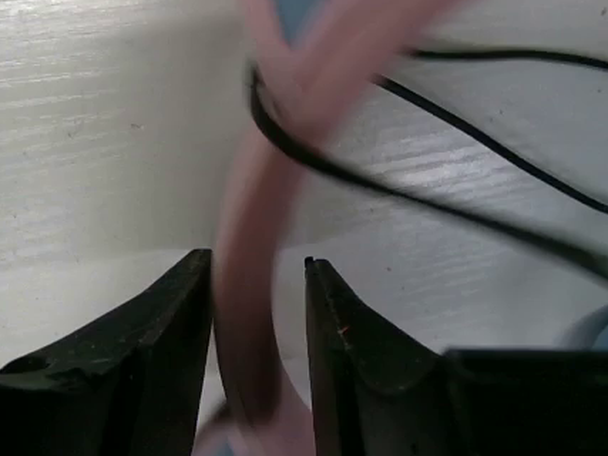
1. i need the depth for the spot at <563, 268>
7.2 in
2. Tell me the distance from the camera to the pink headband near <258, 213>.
5.4 in
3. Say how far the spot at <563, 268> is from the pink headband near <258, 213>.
4.2 in
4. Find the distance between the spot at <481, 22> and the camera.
5.5 in
